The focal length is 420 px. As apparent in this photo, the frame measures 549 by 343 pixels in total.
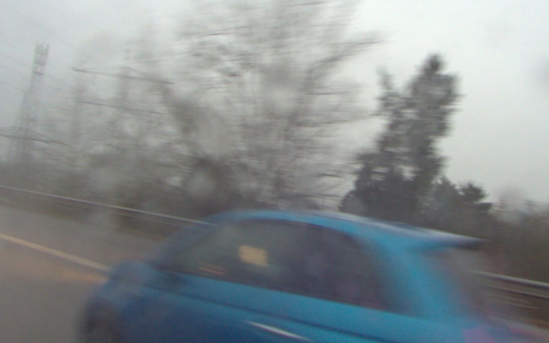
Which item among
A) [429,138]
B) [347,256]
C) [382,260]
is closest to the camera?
[382,260]

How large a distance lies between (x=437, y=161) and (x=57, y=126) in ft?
92.3

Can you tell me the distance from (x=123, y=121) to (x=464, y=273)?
2609cm

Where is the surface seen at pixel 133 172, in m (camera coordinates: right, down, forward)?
(-7.46, 0.10, 23.23)

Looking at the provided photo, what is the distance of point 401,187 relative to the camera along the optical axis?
123ft

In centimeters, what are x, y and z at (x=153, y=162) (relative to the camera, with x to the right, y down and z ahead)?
(-666, -45, 2409)

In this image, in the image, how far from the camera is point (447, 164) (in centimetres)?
4050

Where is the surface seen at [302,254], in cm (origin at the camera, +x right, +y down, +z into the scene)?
(16, 46, 239)

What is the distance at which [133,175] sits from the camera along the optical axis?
2337 centimetres

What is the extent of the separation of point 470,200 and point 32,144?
65194 millimetres

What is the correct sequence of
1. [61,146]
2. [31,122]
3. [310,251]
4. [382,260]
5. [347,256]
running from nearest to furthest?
[382,260] → [347,256] → [310,251] → [61,146] → [31,122]

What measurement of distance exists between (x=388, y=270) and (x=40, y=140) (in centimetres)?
2843

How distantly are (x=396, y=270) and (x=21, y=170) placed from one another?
3081cm

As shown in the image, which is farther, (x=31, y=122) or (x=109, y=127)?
(x=109, y=127)

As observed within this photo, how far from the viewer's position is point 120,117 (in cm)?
2570

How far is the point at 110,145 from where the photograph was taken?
26987 mm

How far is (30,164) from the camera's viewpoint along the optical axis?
26.4 m

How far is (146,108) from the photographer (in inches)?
1102

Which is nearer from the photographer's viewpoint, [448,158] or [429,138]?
[429,138]

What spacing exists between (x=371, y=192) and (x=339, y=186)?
47.2 ft

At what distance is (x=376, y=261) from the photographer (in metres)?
2.30

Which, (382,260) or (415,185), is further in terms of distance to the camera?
(415,185)

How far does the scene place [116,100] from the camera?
2341cm
